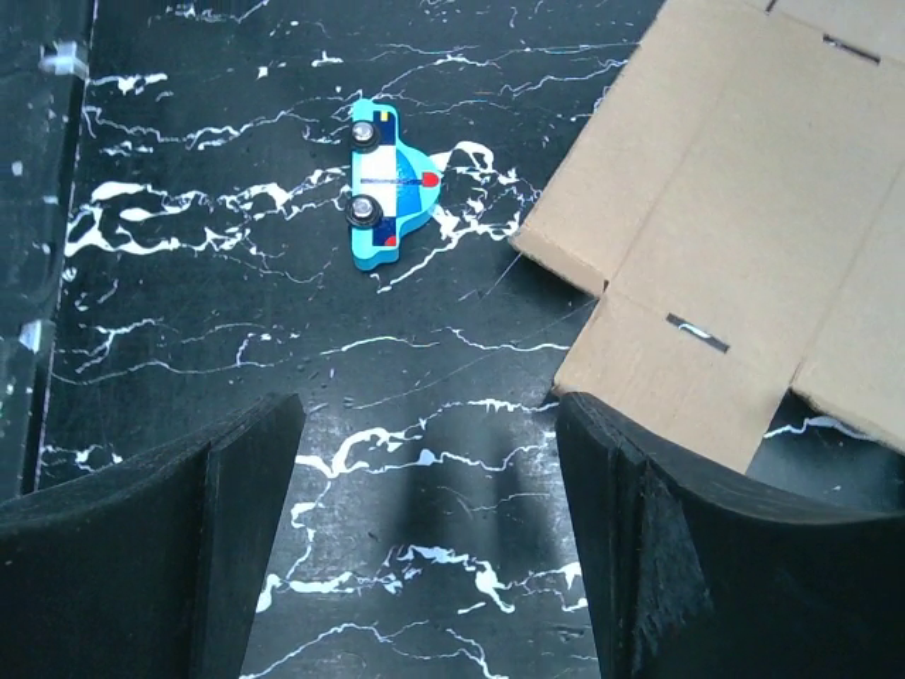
Input: What's the minimum gripper opening that fits around the toy car? Tell me briefly.
Output: About 40 millimetres.
Input: How far off is the toy car from whoever took this picture? Tell me briefly.
Output: Looks like 252 millimetres.
Input: What's the camera's distance to the cardboard? Tell me briefly.
Output: 251 millimetres.
